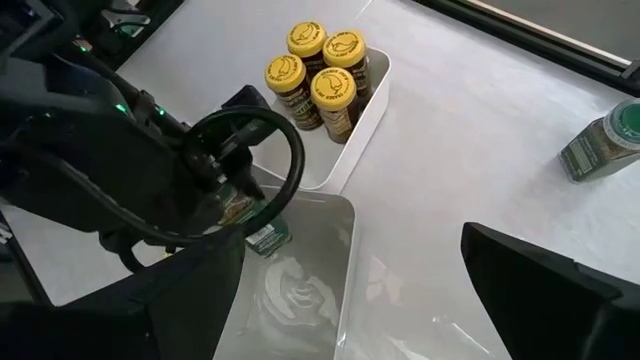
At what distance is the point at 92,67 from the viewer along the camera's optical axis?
0.200 m

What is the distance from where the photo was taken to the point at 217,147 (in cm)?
25.6

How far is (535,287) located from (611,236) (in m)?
0.380

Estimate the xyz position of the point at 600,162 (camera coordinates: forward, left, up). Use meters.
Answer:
(0.314, -0.269, 0.019)

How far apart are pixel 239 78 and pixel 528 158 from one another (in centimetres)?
44.8

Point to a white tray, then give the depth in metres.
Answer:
(350, 155), 0.397 metres

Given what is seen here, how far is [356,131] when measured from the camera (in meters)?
0.377

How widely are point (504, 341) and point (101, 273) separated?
57.2 cm

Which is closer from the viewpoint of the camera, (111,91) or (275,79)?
(111,91)

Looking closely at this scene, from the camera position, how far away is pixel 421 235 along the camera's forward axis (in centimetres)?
39.6

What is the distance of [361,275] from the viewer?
398 mm

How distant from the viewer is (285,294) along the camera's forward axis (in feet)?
1.348

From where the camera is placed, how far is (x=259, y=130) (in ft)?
0.838

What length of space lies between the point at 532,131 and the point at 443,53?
0.540 feet

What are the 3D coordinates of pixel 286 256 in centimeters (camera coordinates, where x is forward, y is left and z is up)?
(42.7, 5.1, -9.8)

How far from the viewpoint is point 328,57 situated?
37.3 centimetres

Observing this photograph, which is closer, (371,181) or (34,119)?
(34,119)

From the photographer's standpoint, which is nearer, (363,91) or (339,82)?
(339,82)
